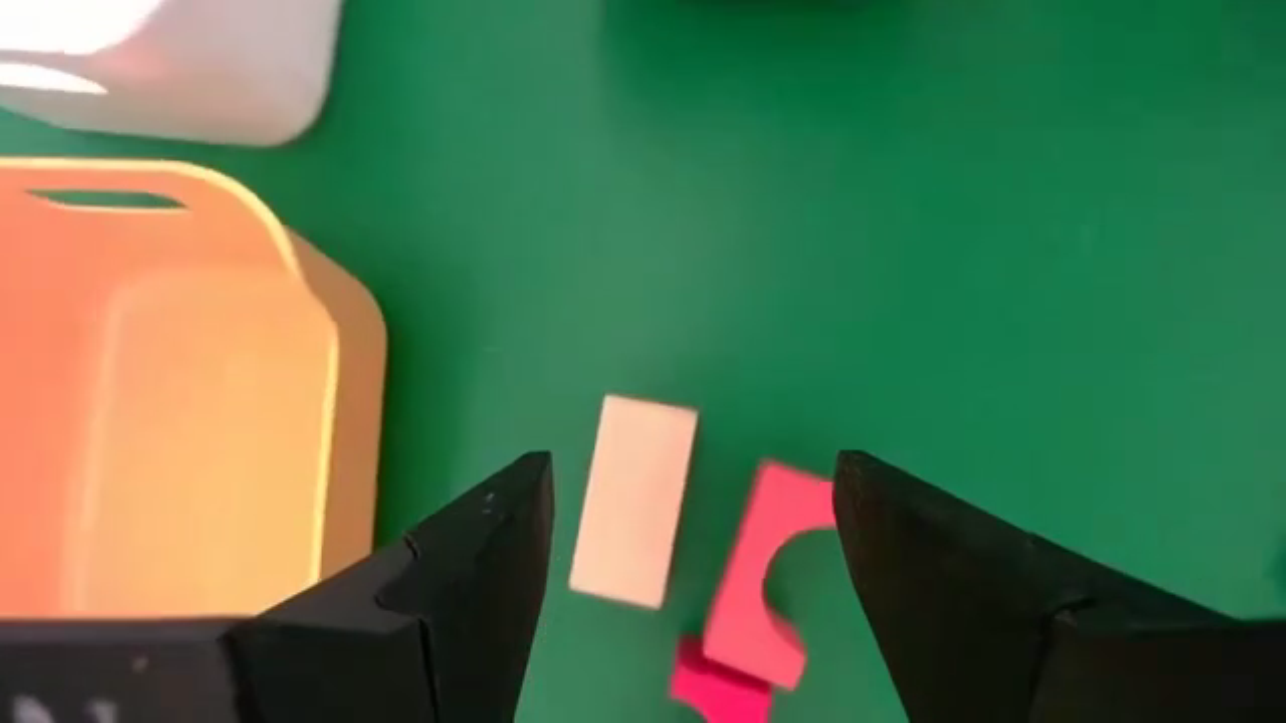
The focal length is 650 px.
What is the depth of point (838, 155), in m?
0.230
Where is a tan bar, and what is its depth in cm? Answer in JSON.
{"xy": [633, 499], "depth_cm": 21.1}
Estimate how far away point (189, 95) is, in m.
0.192
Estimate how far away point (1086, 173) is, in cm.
22.0
